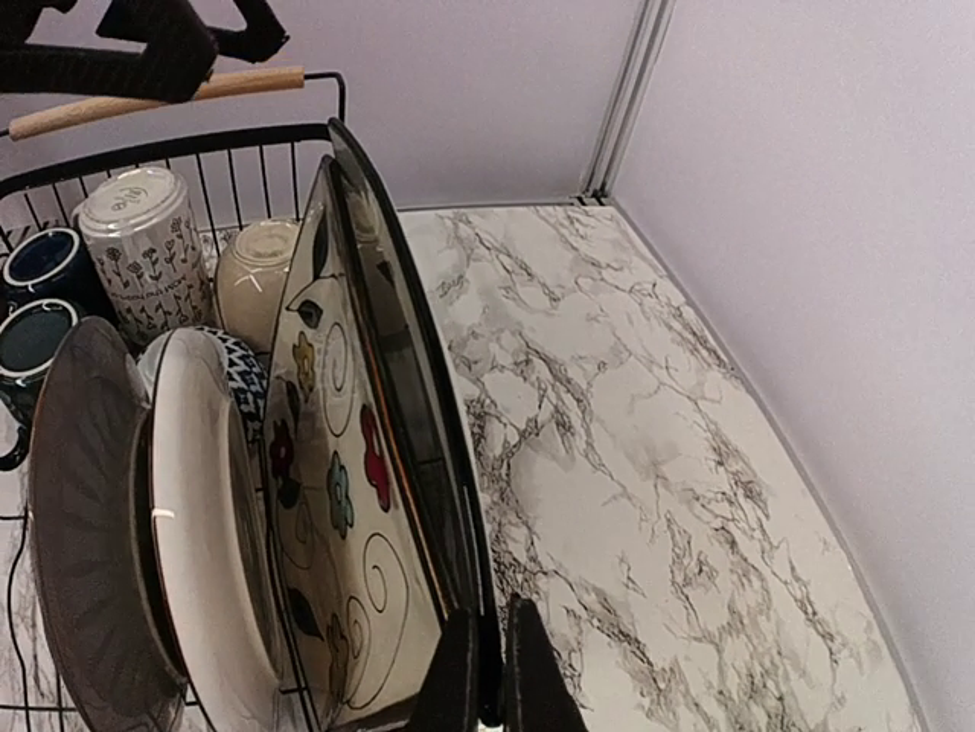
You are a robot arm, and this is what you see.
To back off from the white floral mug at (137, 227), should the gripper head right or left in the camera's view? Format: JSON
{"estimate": "right"}
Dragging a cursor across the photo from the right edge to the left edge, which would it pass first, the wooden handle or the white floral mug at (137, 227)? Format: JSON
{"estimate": "the wooden handle"}
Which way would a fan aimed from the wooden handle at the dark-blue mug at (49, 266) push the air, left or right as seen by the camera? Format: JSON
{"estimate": "left"}
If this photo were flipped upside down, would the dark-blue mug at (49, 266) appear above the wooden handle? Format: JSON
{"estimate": "yes"}
